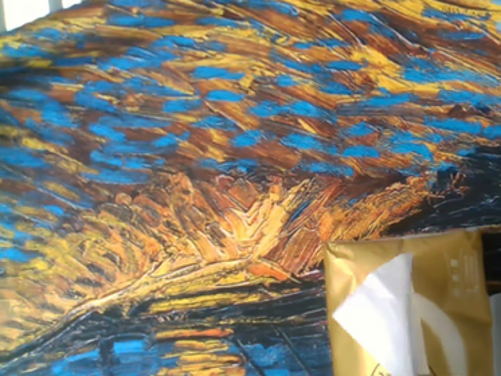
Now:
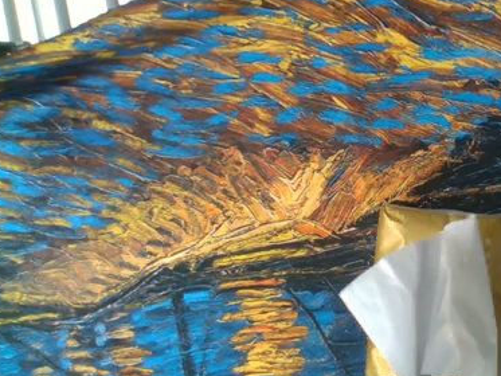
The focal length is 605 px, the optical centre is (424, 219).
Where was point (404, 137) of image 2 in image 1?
[379, 167]
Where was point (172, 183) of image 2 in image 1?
[109, 212]
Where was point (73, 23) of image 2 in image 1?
[8, 27]
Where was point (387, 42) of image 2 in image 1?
[364, 60]
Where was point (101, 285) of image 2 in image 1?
[18, 329]
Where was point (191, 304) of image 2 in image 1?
[121, 355]
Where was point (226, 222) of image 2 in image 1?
[167, 259]
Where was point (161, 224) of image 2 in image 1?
[93, 260]
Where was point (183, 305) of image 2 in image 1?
[112, 356]
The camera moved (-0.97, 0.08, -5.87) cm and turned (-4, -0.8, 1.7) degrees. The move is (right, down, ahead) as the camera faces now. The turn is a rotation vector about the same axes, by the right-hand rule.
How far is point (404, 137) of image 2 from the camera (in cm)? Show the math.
Match in image 1: (379, 167)
Lens distortion: small
Corrected for the turn = (379, 167) rotated by (4, 0.8, -1.7) degrees = (385, 125)
Shift in x = 385 - 404 = -19 px
Pixels from centre = 385 - 424 = -39 px
Depth = (focal length · move right - pixels from centre · move ahead) / shift = (605 · (-0.97) - (-39) · (-5.87)) / (-19) = (-586.85 - 228.93) / (-19) = -815.78 / (-19) = 42.9 cm
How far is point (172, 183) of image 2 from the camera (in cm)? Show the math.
Match in image 1: (109, 212)
Lens distortion: small
Corrected for the turn = (109, 212) rotated by (4, 0.8, -1.7) degrees = (118, 179)
Shift in x = 118 - 172 = -54 px
Pixels from centre = 118 - 424 = -306 px
Depth = (focal length · move right - pixels from centre · move ahead) / shift = (605 · (-0.97) - (-306) · (-5.87)) / (-54) = (-586.85 - 1796.22) / (-54) = -2383.07 / (-54) = 44.1 cm
